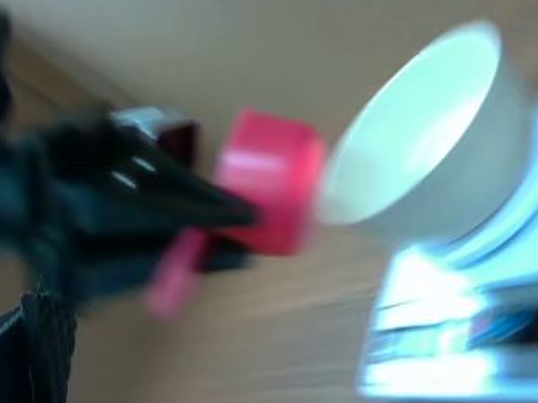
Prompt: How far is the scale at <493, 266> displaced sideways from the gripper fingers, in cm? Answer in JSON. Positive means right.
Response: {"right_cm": 11.1}

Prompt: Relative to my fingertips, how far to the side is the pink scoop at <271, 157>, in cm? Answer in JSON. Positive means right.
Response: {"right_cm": -2.3}

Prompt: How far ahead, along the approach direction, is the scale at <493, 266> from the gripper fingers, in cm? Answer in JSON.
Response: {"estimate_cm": 18.6}

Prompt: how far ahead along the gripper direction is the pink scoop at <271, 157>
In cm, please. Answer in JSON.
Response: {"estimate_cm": 18.5}

